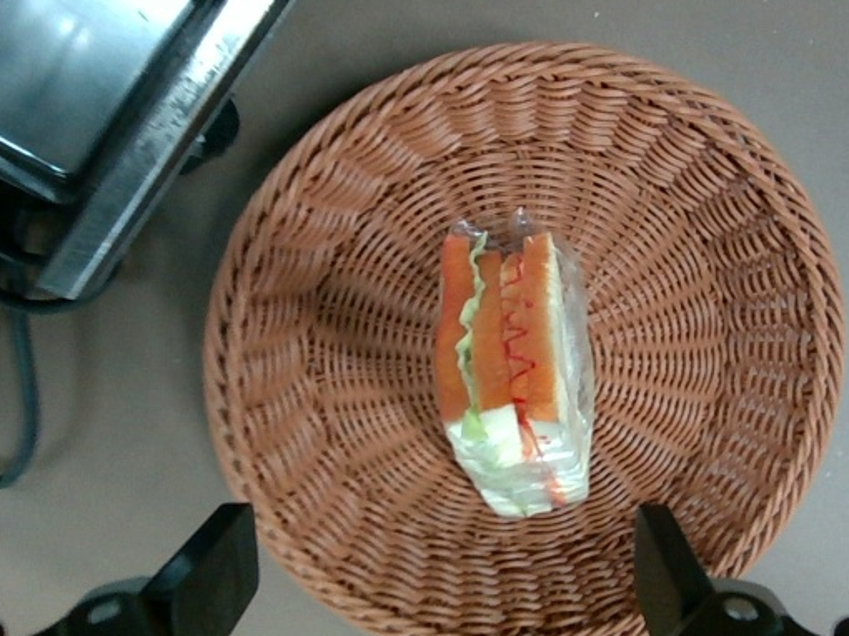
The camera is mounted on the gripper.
Q: Is more or less of the dark metal tray at [80, 52] found on the photo's right half than on its left half?
A: Less.
Q: Imagine arms parked at each side of the frame. Which arm, left or right, would need to stretch less to reach the basket at [711, 203]?
A: Right.
Q: Which way should I slide the picture under the crop box to centre the basket at [711, 203], right or left?
A: Left.
Q: To approach the dark metal tray at [80, 52], should a gripper at the image's centre head left or right in the picture?
A: Left.
